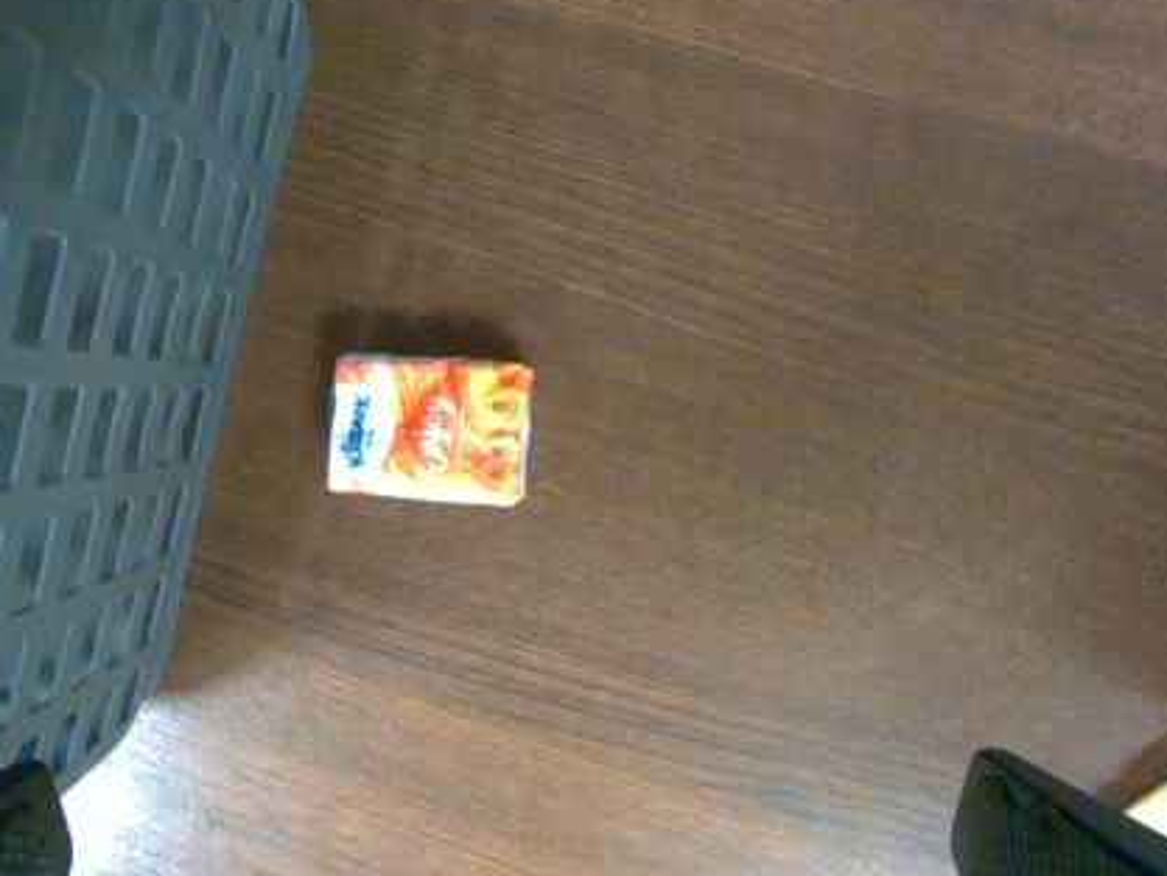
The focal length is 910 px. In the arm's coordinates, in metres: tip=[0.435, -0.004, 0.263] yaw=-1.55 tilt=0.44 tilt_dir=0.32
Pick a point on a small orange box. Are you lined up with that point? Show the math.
Small orange box: at (432, 424)
Where the gripper would land: (607, 544)
Gap right in the image ≈ -0.065 m
Gap up in the image ≈ 0.047 m
Image right, in the arm's axes = (cos(yaw), sin(yaw)) = (cos(-1.55), sin(-1.55)) = (0.021, -1.000)
Image up, in the arm's axes = (-sin(yaw), cos(yaw)) = (1.000, 0.021)
Move = gap right · image right + gap up · image up = -0.065 · (0.021, -1.000) + 0.047 · (1.000, 0.021) = (0.046, 0.066) m
Goal = tip + move = (0.435, -0.004) + (0.046, 0.066) = (0.481, 0.062) m
Distance to move = √(0.046² + 0.066²) = 0.080 m
Lined up (within 0.02 m)? 0.080 ≥ 0.02, so no
